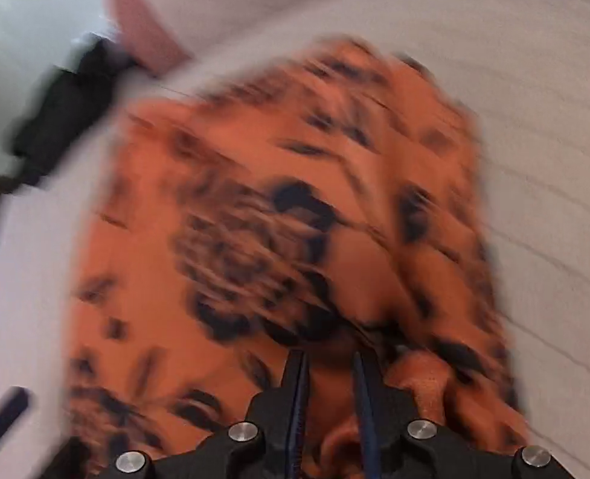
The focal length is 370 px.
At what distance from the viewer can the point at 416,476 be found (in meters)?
0.062

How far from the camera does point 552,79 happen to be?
172 mm

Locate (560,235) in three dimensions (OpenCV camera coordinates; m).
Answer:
(0.121, -0.004, 0.139)

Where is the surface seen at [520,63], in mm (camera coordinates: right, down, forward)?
(143, -118, 189)

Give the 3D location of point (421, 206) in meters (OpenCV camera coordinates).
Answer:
(0.048, -0.013, 0.134)

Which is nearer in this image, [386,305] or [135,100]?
[386,305]

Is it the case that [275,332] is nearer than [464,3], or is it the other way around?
[275,332]

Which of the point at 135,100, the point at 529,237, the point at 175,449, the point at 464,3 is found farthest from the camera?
the point at 135,100

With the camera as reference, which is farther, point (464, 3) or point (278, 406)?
point (464, 3)

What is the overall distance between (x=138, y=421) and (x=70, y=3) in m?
0.902

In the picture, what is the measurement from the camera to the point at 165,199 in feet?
0.569

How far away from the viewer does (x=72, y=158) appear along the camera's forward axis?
48.2cm

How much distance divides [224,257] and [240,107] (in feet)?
0.282

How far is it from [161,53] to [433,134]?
17.70 inches

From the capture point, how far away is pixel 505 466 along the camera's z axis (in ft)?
0.194

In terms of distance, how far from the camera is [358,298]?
11.3 cm

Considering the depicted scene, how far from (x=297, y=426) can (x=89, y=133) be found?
0.552m

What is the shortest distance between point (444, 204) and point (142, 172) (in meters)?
0.154

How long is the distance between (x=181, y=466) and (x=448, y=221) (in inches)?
4.85

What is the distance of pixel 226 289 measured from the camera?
0.434 feet

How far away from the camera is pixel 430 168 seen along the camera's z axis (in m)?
0.146

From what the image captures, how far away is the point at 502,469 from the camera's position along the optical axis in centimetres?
5.8

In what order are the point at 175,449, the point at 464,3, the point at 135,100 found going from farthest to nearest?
the point at 135,100, the point at 464,3, the point at 175,449
